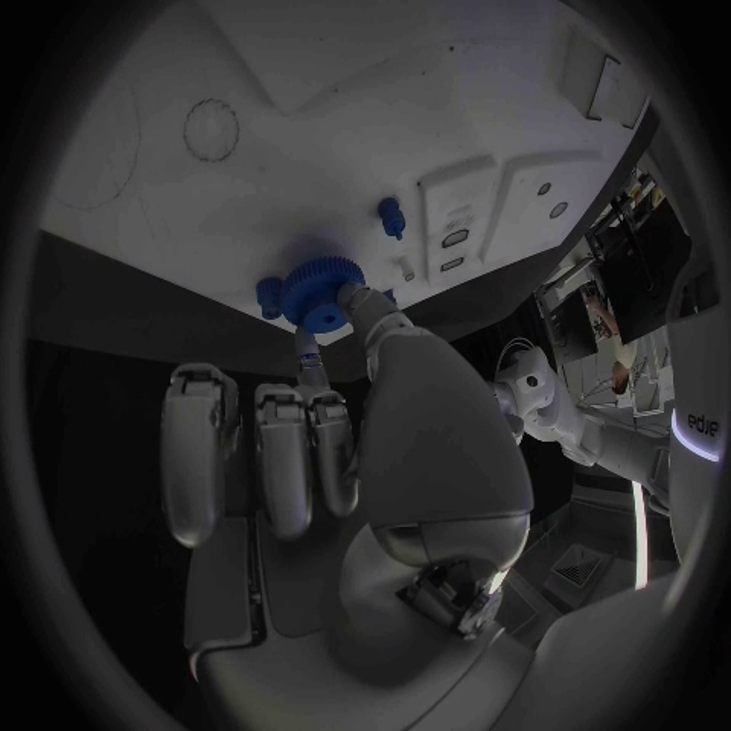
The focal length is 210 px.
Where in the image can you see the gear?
(320, 288)

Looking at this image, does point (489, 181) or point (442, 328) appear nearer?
point (489, 181)

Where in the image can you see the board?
(305, 122)

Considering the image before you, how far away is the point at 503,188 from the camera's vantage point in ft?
0.34

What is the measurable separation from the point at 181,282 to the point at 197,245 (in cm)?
3.2

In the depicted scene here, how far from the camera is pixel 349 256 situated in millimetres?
147

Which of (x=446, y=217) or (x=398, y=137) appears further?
(x=446, y=217)

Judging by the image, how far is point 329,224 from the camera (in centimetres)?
11.5

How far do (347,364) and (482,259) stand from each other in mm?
323

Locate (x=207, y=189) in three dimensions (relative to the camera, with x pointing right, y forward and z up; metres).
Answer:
(-0.071, 0.066, 0.065)

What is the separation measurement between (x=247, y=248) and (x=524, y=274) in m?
0.40

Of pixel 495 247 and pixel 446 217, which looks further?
pixel 495 247

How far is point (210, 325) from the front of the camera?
0.16 metres

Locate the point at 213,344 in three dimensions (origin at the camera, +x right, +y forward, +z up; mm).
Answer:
(-165, 195, 18)

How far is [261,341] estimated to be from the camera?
231mm

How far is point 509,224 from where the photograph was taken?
0.14 m

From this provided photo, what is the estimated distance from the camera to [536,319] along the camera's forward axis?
1041mm

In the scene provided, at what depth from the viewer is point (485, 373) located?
1112 mm
